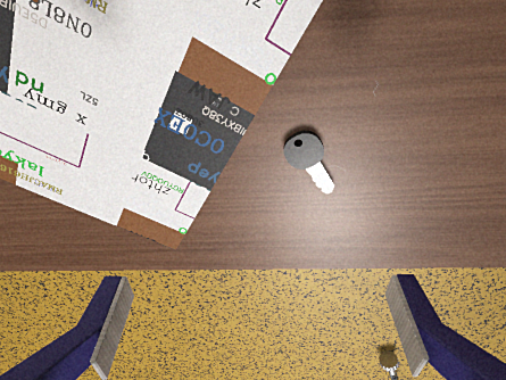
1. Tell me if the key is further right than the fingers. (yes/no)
yes
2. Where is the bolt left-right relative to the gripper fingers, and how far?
My estimate is 0.100 meters right.
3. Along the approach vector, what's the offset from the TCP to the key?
Approximately 0.073 meters.
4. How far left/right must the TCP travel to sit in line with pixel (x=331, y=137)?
About 0.034 meters right, I think.
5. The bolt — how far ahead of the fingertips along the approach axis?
Approx. 0.055 meters.
